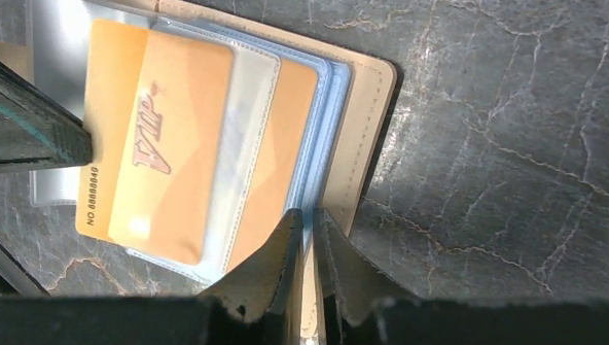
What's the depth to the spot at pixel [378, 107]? 5.4 inches.
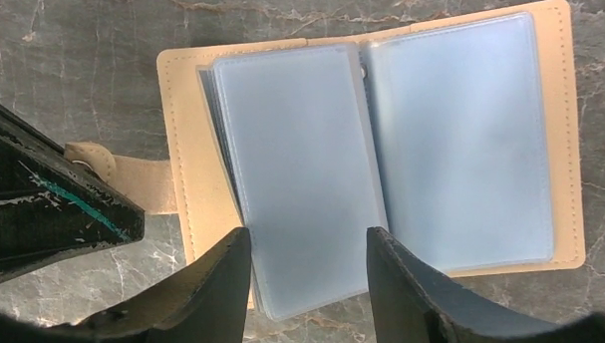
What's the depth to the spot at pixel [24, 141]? 4.9 inches.
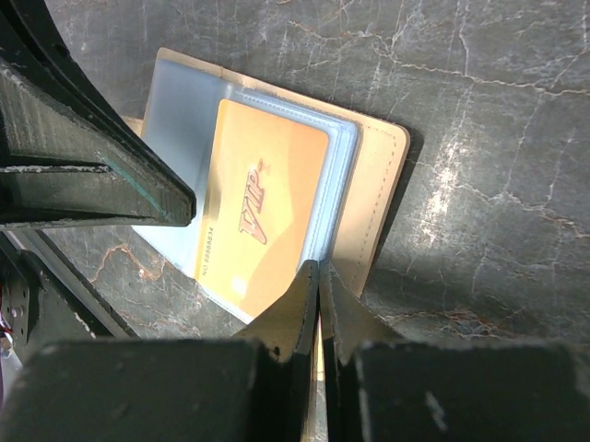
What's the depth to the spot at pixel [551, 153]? 4.0 inches.
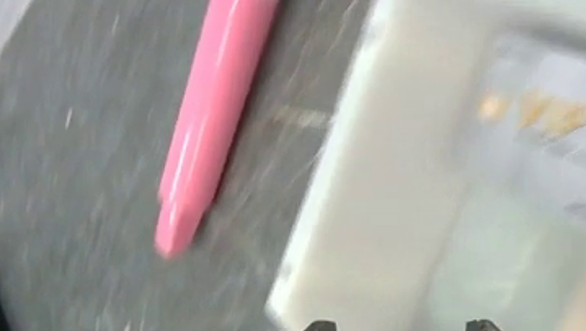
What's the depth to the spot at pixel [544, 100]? 9.4 inches.
